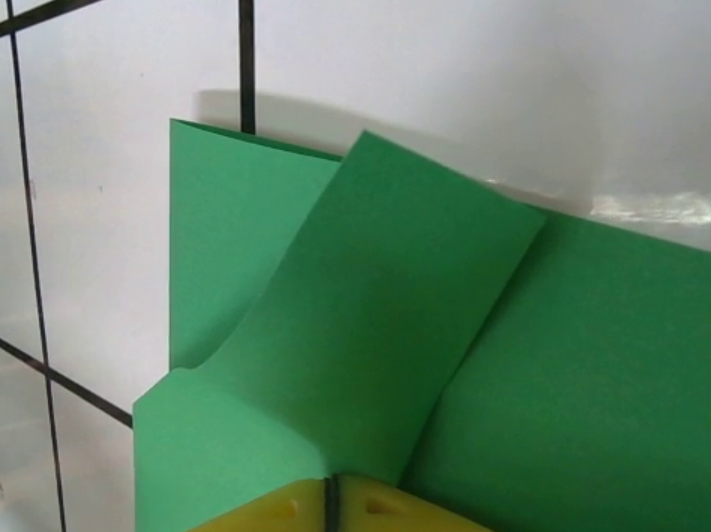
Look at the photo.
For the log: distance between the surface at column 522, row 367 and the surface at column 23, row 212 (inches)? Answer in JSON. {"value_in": 6.1}
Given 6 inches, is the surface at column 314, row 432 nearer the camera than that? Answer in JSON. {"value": true}
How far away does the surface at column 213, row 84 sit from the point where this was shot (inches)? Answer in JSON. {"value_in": 4.2}
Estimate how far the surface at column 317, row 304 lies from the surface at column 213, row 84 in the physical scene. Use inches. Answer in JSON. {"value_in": 1.8}
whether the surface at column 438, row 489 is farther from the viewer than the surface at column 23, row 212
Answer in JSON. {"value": false}
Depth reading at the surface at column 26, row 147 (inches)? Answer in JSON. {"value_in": 6.5}
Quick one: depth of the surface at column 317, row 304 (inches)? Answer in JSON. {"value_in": 3.6}
